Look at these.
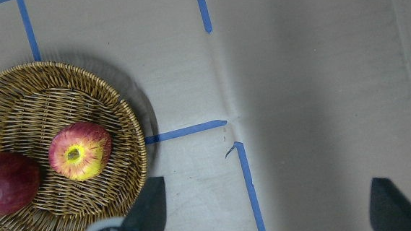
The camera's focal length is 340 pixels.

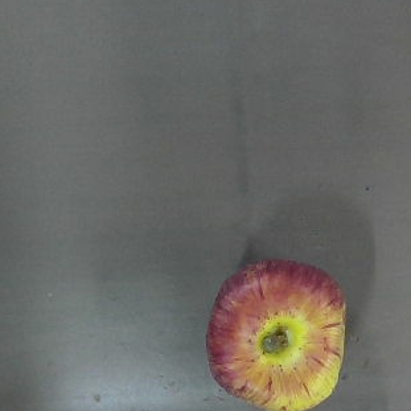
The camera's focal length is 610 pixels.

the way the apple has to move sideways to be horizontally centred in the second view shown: left.
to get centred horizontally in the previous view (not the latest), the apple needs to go right.
